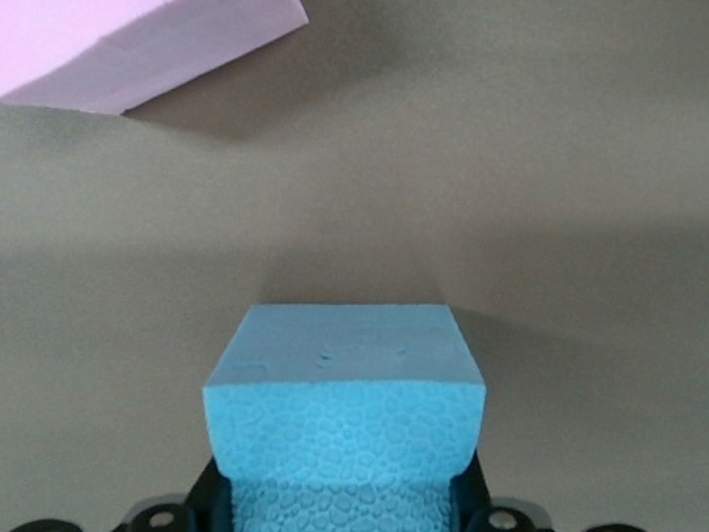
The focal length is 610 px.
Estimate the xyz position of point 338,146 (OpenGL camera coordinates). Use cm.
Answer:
(-0.4, 3.4, -17.3)

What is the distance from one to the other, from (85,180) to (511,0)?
0.433ft

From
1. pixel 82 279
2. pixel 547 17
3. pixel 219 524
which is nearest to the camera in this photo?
pixel 219 524

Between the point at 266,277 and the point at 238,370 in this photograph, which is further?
the point at 266,277

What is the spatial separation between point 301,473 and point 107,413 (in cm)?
9.1

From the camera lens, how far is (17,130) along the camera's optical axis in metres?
0.179

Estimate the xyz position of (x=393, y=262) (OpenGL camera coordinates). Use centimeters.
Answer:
(1.2, 0.1, -18.1)

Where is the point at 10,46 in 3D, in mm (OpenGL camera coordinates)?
(-65, 42, -117)

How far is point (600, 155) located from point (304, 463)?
11.7cm

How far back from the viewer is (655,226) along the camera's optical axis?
174 mm

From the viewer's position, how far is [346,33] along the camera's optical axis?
16.7 centimetres

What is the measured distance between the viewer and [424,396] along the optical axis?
12.8 centimetres

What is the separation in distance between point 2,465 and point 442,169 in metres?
0.169

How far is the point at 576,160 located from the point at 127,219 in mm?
133

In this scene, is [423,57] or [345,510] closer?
[345,510]

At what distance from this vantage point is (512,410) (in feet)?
0.618

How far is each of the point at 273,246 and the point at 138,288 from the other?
43 mm

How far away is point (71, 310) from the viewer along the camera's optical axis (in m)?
0.189

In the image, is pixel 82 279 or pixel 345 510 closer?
pixel 345 510

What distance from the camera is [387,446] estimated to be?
5.18 inches

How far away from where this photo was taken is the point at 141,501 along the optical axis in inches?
7.85

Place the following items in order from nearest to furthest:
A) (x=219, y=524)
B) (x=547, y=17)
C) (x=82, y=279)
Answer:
(x=219, y=524)
(x=547, y=17)
(x=82, y=279)

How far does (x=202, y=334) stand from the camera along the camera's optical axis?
0.188m
